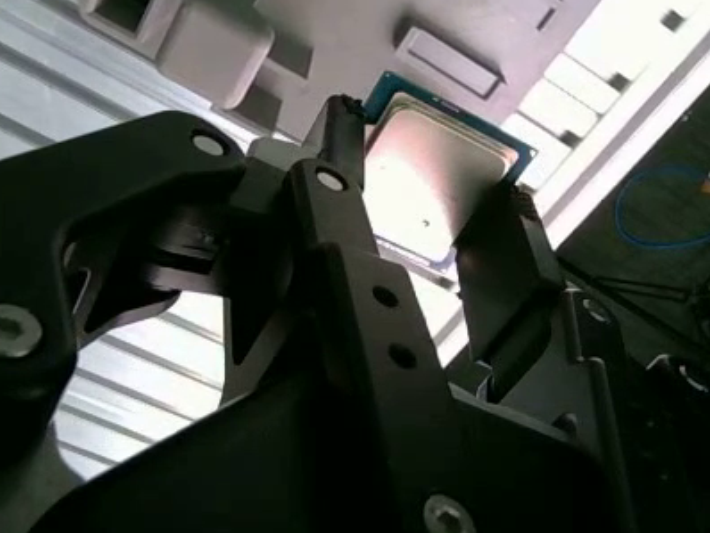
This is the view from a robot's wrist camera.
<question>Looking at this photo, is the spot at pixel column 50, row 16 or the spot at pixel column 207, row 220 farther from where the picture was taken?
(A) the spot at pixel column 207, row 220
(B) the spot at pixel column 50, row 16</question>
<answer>B</answer>
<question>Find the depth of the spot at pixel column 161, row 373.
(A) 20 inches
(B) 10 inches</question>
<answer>A</answer>
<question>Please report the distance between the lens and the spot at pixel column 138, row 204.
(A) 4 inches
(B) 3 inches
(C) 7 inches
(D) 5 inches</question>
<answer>A</answer>
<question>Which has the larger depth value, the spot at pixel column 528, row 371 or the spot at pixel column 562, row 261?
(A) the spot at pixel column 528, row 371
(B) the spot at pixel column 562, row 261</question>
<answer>B</answer>
